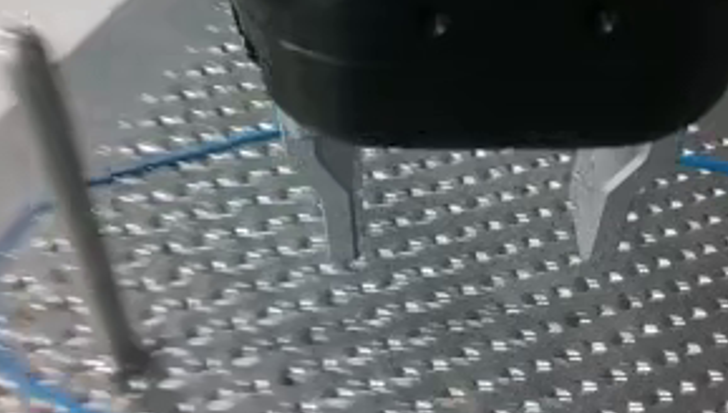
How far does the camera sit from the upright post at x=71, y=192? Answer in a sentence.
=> It's 211 mm away.
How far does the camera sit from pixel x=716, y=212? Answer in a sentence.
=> It's 380 mm away.
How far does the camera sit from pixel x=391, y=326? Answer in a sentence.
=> It's 320 mm away.
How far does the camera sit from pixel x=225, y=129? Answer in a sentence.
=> It's 372 mm away.
